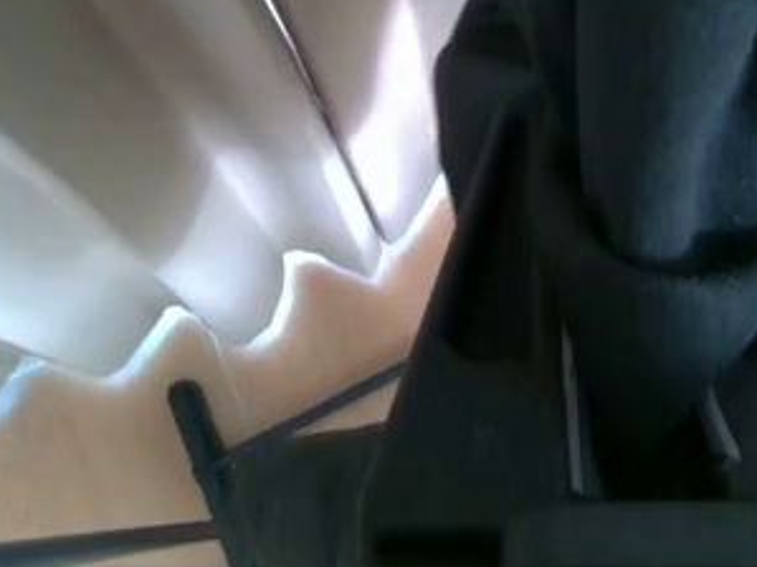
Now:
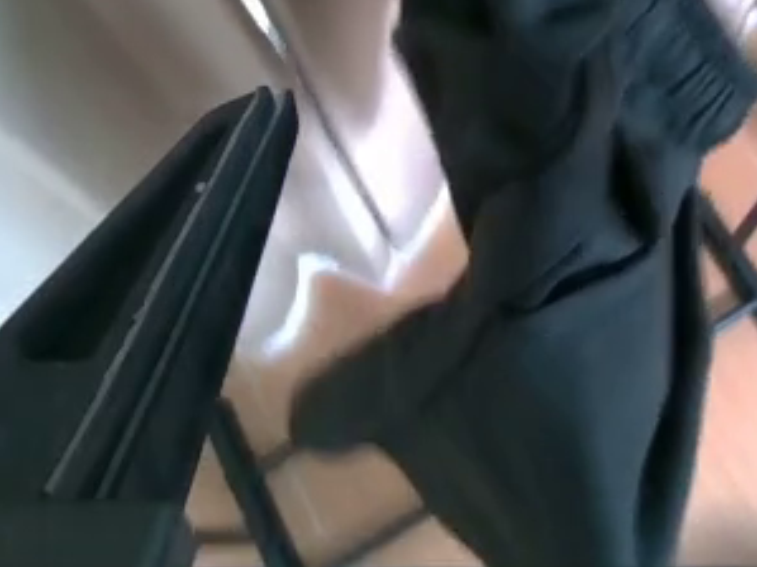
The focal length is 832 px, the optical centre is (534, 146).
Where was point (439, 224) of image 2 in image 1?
[429, 219]
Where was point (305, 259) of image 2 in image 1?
[292, 253]
